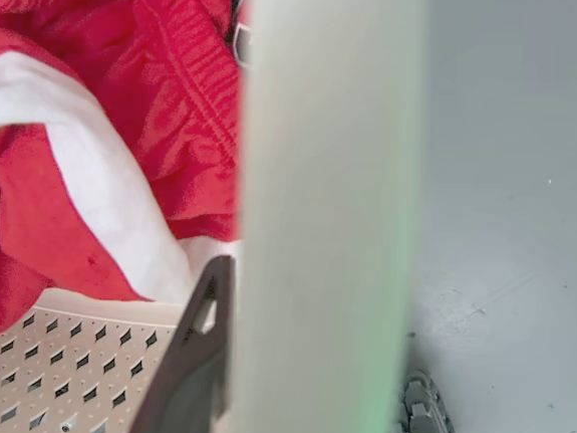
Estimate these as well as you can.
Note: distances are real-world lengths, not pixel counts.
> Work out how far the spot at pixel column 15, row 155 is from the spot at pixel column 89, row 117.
Around 29 mm, point to point.
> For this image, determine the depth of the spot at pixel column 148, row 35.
151 mm from the camera.
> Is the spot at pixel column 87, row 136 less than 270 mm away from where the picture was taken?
yes
